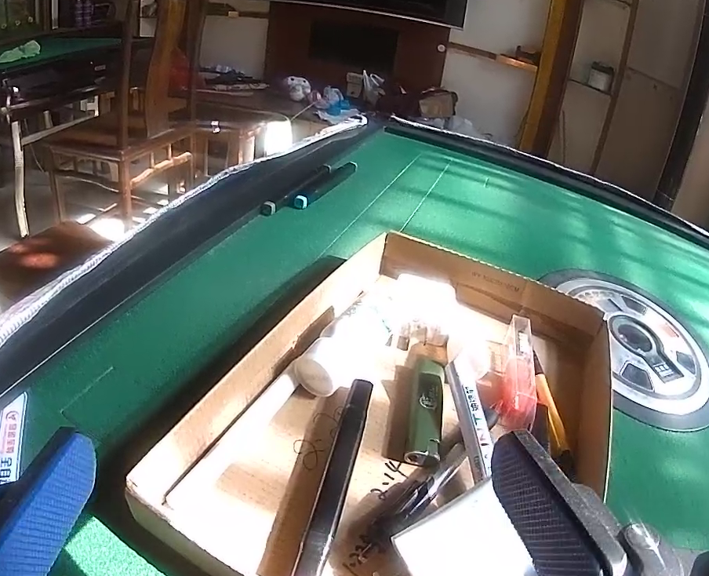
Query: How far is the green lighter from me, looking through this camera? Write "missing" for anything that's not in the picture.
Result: Along the camera's viewing axis, the green lighter is 0.279 m out.
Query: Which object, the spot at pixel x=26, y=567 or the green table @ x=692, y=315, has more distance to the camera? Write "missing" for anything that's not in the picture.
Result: Checking the spot at pixel x=26, y=567 against the green table @ x=692, y=315, the farther from the camera turns out to be the green table @ x=692, y=315.
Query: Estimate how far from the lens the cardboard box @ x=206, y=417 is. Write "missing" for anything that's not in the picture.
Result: The camera is separated from the cardboard box @ x=206, y=417 by 0.228 m.
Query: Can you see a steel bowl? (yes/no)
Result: no
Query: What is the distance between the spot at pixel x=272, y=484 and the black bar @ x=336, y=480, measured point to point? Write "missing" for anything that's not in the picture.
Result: Measured point to point, the spot at pixel x=272, y=484 and the black bar @ x=336, y=480 are 0.034 m apart.
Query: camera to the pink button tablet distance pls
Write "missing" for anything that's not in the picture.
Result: missing
